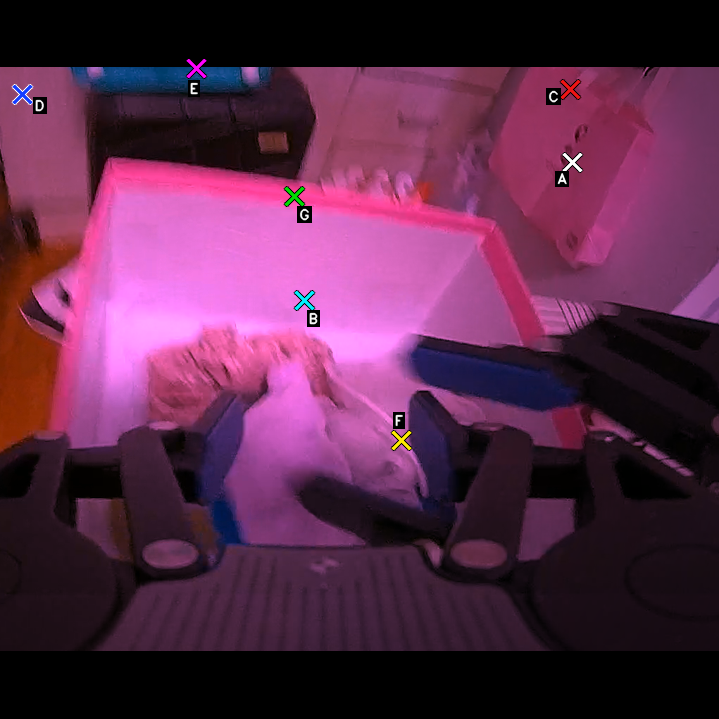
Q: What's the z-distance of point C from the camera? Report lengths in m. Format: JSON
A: {"result_m": 0.765}
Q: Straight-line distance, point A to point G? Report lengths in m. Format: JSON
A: {"result_m": 0.719}
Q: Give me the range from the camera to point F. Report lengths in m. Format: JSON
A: {"result_m": 0.247}
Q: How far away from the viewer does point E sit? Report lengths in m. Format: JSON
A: {"result_m": 0.632}
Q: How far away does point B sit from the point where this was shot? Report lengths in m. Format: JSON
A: {"result_m": 0.299}
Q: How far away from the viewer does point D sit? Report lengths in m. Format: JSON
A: {"result_m": 0.712}
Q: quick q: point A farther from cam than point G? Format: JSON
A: {"result": true}
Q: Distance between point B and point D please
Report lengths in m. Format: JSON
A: {"result_m": 0.825}
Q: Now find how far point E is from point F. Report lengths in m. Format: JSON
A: {"result_m": 0.638}
